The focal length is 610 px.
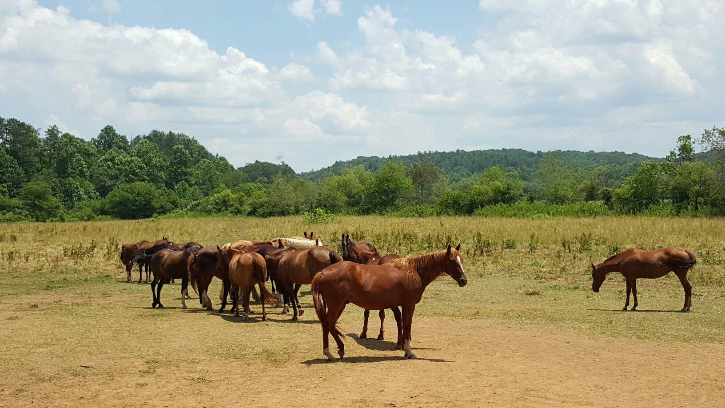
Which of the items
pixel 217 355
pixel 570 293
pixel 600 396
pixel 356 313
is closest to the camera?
pixel 600 396

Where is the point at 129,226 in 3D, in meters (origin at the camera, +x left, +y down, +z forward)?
(16.77, 1.64, 44.12)

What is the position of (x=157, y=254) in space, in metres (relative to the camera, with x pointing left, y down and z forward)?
(5.42, 1.35, 16.28)

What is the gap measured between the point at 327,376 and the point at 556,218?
39.8 meters

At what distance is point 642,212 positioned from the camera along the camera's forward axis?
4638 centimetres

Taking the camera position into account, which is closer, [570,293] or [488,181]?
[570,293]

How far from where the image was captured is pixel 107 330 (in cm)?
1214

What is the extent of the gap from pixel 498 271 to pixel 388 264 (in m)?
13.2

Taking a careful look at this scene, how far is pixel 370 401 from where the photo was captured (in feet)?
24.7

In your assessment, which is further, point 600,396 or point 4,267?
point 4,267

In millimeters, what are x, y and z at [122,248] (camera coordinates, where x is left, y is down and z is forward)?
(9255, 1721, 23672)

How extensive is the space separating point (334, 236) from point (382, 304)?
80.5 feet

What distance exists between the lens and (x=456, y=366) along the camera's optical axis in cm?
923

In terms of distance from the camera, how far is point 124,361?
31.3 feet

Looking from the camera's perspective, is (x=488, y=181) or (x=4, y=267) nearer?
(x=4, y=267)

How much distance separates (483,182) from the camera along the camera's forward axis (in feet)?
234

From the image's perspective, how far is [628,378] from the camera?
340 inches

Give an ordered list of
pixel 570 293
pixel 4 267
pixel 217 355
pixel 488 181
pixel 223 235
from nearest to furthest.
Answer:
pixel 217 355, pixel 570 293, pixel 4 267, pixel 223 235, pixel 488 181

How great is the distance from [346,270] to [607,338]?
5314 millimetres

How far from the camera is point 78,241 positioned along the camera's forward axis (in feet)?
109

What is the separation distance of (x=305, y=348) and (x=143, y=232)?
30.9 m

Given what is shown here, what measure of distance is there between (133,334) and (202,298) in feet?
12.4

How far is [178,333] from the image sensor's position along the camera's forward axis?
11883 millimetres
